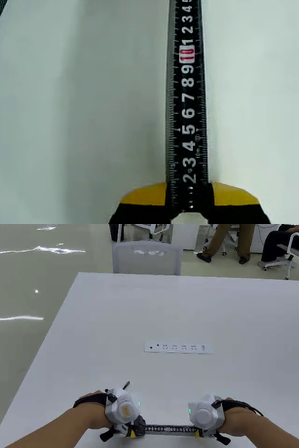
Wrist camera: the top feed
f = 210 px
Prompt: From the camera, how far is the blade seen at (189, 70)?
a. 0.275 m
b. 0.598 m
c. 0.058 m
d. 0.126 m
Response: d

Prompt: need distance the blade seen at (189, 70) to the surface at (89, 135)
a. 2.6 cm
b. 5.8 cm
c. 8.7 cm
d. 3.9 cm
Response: c

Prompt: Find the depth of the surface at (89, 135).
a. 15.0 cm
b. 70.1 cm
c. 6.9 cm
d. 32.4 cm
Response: a

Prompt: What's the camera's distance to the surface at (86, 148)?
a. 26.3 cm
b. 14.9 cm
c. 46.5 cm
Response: b

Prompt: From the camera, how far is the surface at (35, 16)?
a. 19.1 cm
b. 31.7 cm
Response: a

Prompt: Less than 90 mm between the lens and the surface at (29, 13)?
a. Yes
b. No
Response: b

